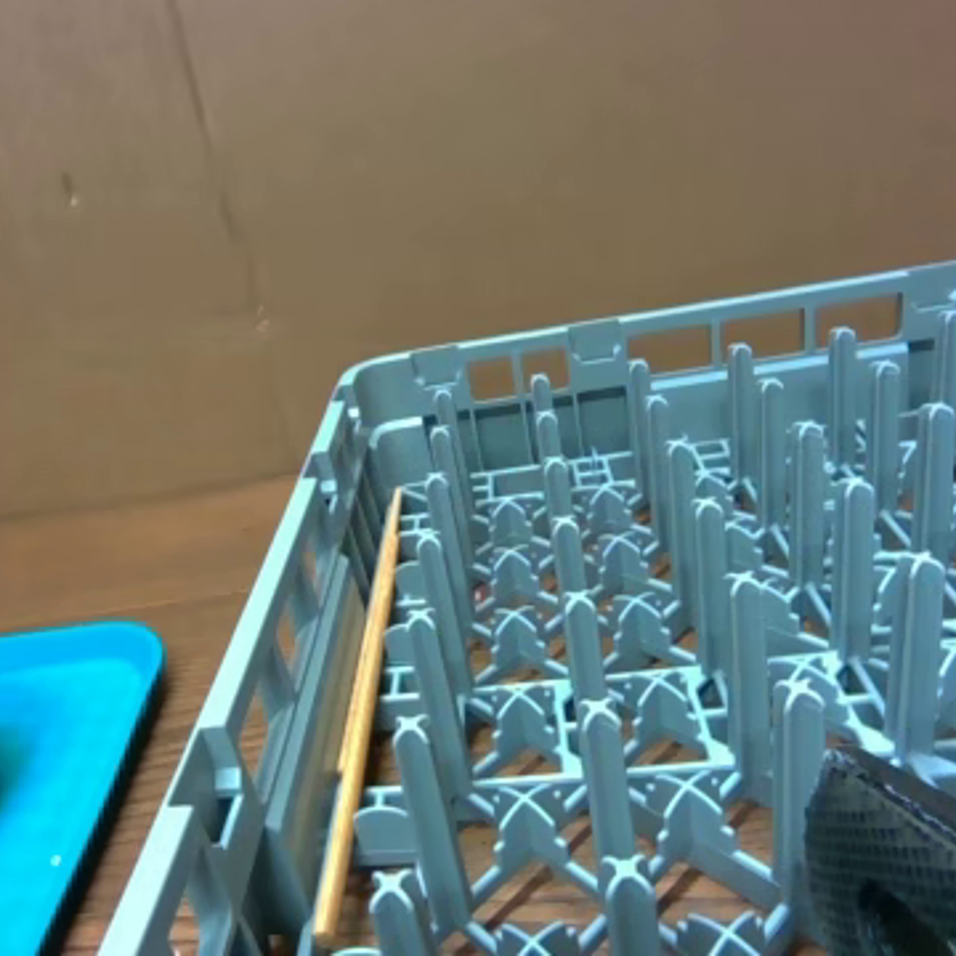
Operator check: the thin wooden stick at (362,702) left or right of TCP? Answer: Left
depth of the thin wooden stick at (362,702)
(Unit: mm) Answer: About 356 millimeters
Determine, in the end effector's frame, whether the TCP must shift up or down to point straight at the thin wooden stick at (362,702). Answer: Down
